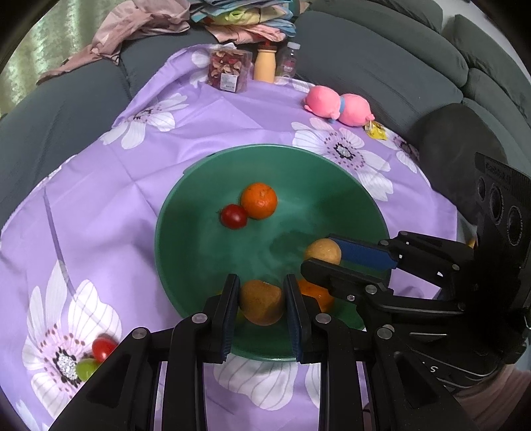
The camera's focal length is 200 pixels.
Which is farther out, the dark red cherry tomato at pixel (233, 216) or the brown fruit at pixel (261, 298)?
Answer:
dark red cherry tomato
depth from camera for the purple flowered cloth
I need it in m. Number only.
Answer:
0.197
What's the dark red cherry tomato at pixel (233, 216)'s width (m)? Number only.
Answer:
0.031
